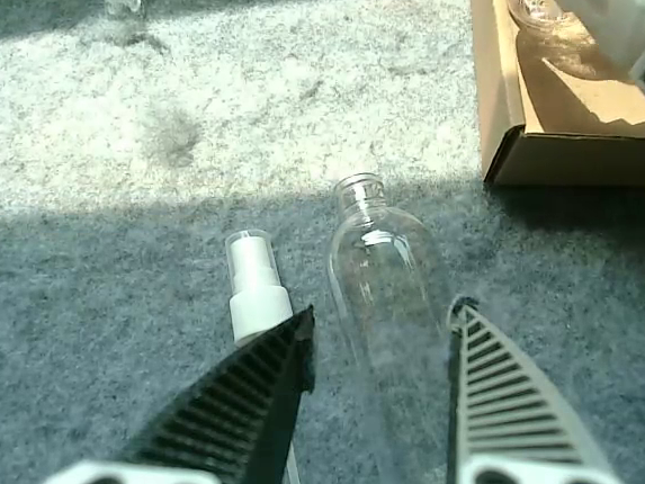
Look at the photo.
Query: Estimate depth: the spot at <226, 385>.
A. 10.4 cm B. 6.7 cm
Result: A
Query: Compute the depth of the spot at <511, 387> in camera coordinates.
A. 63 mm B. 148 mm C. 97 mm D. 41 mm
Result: C
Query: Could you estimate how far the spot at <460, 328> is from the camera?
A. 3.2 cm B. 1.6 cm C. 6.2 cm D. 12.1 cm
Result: D
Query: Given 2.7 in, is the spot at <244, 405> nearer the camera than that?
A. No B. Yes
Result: A
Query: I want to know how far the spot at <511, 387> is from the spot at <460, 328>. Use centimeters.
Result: 2.5 cm
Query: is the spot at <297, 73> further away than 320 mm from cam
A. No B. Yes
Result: A
